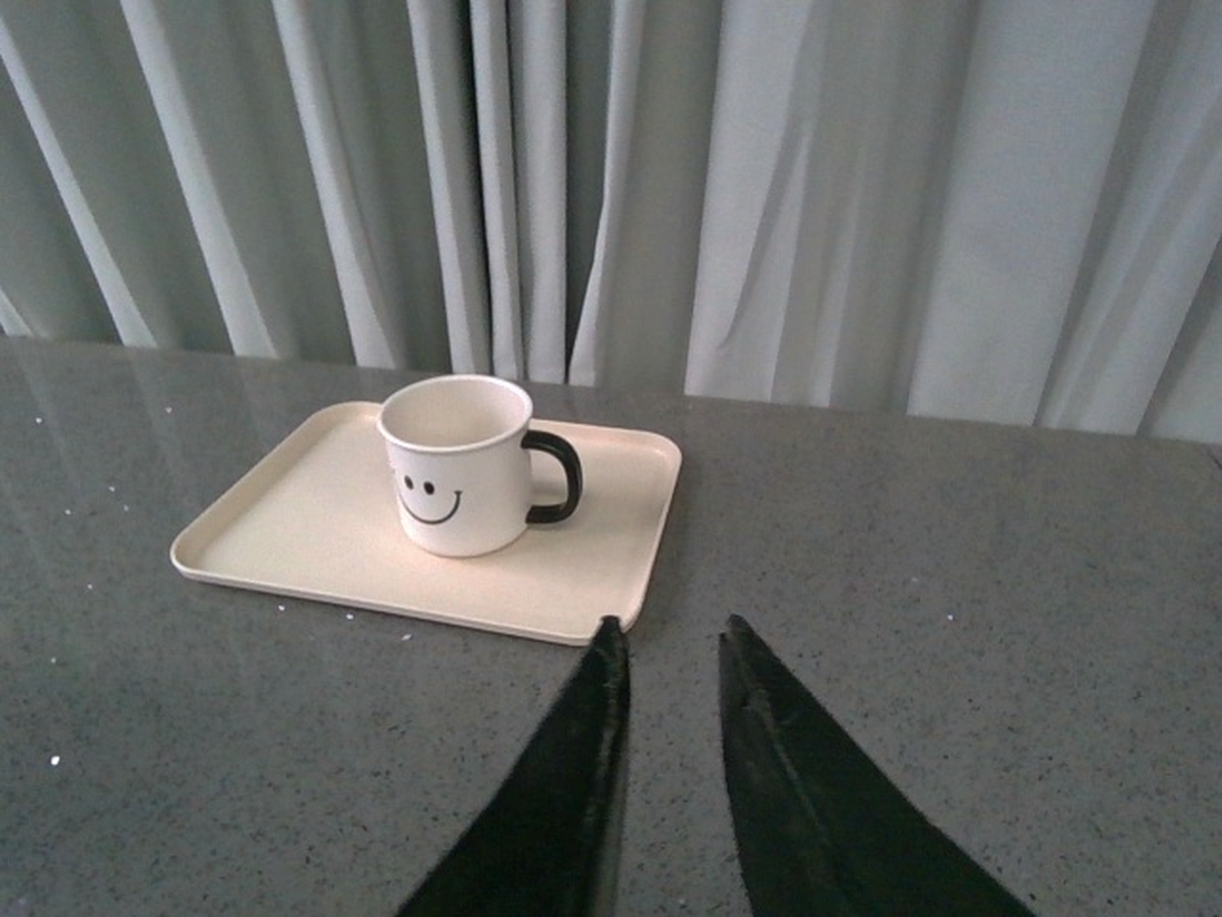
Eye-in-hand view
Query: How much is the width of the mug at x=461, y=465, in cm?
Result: 10.8 cm
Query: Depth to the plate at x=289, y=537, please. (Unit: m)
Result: 0.509 m
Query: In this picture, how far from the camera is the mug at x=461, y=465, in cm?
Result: 43.9 cm
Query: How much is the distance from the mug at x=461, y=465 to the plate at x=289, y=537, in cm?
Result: 15.5 cm
